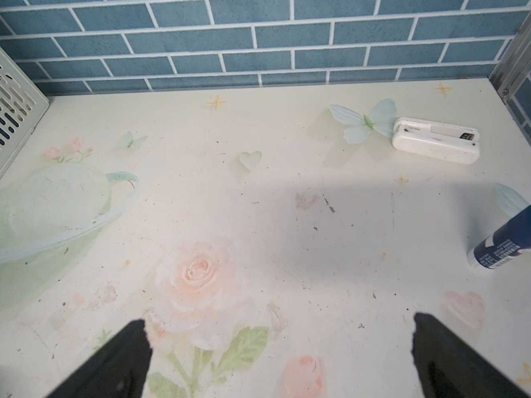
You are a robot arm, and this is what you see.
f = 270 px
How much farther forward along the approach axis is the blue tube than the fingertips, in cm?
12.9
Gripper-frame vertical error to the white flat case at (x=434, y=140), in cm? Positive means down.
3.6
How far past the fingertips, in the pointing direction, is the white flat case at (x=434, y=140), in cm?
28.0
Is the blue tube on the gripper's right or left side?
right
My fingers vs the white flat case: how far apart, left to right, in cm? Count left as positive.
-21.1
